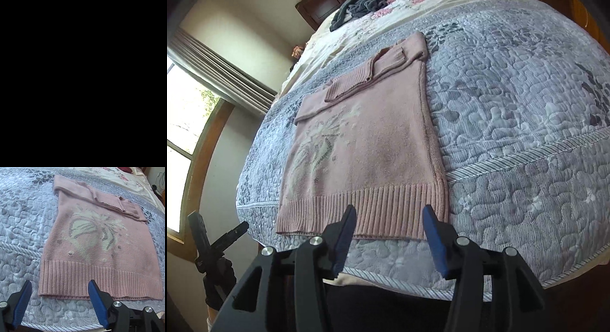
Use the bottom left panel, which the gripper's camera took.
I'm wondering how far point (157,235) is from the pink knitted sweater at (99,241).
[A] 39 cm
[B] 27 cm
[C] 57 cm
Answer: [A] 39 cm
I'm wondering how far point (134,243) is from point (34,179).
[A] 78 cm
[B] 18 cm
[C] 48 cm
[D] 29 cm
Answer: [C] 48 cm
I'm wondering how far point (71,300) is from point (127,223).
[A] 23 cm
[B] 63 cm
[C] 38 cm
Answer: [C] 38 cm
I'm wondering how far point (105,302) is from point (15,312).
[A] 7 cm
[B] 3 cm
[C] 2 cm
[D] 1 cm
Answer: [A] 7 cm
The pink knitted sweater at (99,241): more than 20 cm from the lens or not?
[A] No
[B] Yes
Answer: [B] Yes
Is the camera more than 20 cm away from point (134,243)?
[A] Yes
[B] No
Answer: [A] Yes
